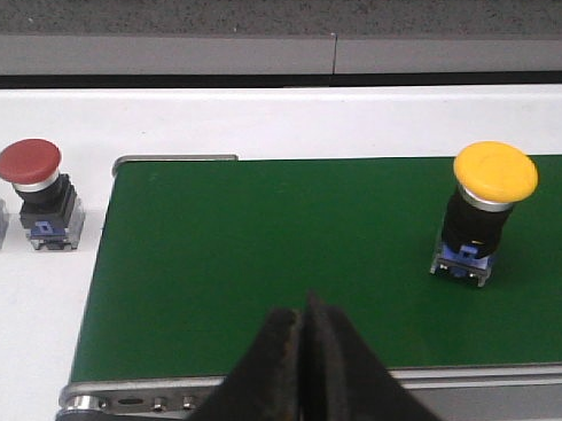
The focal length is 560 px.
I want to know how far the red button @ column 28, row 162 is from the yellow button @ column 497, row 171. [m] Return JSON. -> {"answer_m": 0.274}
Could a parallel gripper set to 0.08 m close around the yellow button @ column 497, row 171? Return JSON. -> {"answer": true}
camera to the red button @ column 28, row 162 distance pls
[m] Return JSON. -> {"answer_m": 0.350}
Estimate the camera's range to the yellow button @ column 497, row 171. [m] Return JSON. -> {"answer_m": 0.271}
